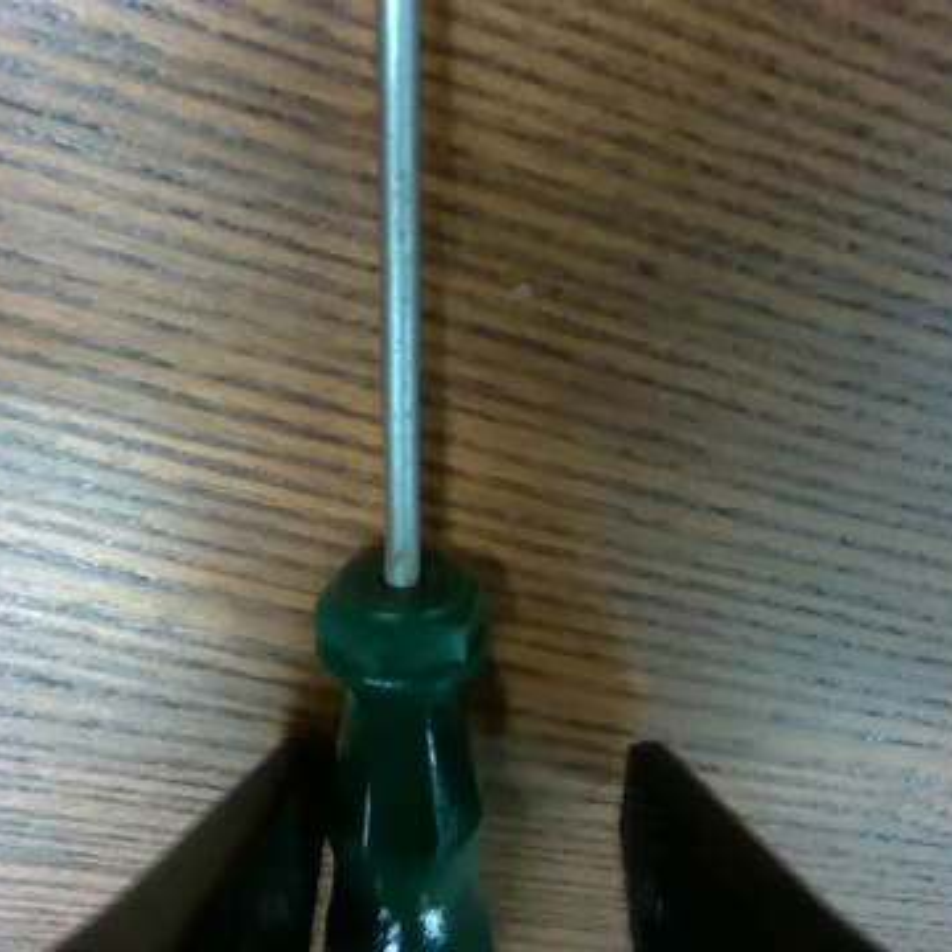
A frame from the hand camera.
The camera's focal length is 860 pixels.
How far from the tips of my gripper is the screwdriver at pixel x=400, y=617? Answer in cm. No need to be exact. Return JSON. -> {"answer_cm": 3}
